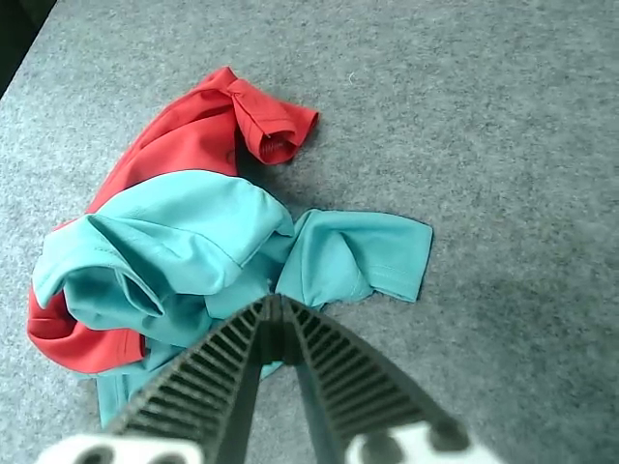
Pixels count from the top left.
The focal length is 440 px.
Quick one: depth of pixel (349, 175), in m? 0.340
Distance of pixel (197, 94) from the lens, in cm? 30.9
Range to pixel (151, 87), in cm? 42.4
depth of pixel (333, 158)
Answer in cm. 34.9
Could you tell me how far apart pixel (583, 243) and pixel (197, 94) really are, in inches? 11.0
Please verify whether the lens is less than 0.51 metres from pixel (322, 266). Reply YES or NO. YES
